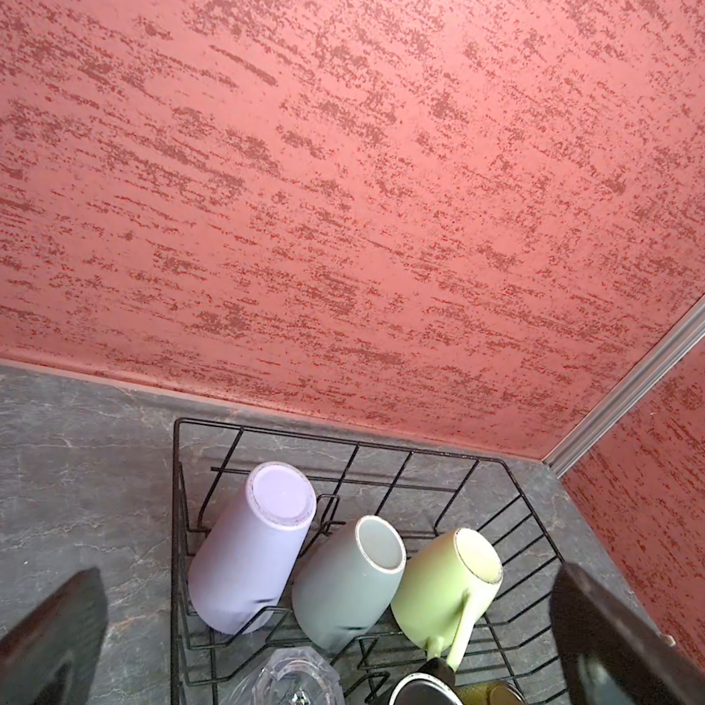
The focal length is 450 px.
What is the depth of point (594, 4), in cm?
45.0
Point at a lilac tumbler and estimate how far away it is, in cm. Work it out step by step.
Pixel: (240, 569)
Opposite edges: (208, 623), (301, 474)
Size in the image = sqrt((301 - 208)**2 + (623 - 474)**2) = 176 px
True size ~ 14.2 cm
Depth = focal length * true size / size in the image = 450 * 14.2 / 176 = 36.3 cm
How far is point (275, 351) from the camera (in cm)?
62.7
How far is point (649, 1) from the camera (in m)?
0.460
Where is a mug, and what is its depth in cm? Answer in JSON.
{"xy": [450, 583], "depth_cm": 43.2}
